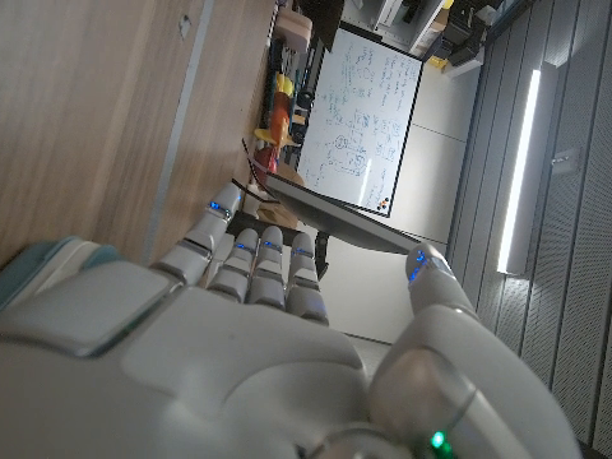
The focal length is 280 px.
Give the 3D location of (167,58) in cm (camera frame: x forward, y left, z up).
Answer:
(22.0, 10.1, 11.7)

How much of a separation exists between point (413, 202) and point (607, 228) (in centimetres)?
125.4

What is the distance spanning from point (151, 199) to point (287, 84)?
79.0cm

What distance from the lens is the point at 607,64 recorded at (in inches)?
52.92

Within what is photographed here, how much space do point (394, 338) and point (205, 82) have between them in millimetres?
2377

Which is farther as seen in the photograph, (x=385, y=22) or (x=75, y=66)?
(x=385, y=22)

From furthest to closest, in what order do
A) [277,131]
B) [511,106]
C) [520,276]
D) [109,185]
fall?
1. [511,106]
2. [520,276]
3. [277,131]
4. [109,185]

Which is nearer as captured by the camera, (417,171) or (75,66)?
(75,66)

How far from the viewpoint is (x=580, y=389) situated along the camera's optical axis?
1157mm

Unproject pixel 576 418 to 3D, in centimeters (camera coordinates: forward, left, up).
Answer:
(114.4, -119.2, -76.9)

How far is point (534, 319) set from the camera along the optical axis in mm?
1435

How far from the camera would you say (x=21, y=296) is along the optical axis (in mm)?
116

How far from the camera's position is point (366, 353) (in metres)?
1.925

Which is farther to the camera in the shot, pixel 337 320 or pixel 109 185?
pixel 337 320

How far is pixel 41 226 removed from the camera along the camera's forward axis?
144mm

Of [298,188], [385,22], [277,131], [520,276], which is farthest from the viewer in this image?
[385,22]

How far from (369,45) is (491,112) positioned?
1.086 m

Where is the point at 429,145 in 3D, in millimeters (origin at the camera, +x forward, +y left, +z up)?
(2359, -1057, 657)

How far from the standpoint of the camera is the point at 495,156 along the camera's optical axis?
202.0cm

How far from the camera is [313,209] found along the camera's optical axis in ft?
1.816

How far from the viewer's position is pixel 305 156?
6.671 ft

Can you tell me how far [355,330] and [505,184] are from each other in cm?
149.7

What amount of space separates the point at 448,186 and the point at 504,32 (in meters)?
1.200
